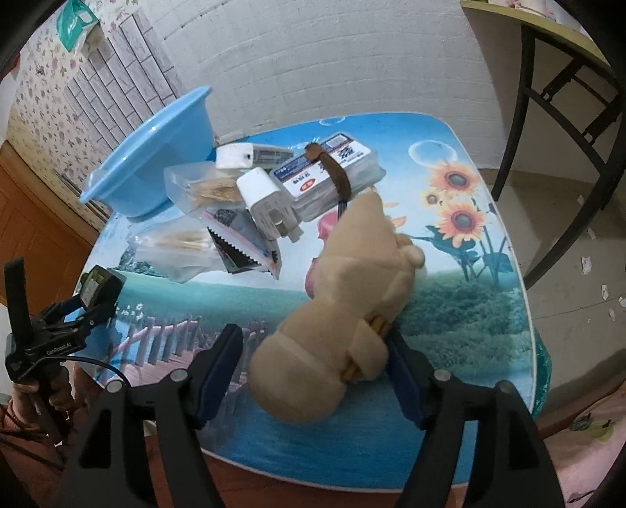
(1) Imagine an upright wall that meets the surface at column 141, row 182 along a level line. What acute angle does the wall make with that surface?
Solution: 17 degrees
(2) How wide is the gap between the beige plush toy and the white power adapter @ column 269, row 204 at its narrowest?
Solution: 5.1 centimetres
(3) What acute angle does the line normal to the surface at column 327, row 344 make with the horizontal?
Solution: 72 degrees
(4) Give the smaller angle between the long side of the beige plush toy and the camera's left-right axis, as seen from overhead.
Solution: 60 degrees
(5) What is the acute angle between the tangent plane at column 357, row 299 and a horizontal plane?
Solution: 37 degrees
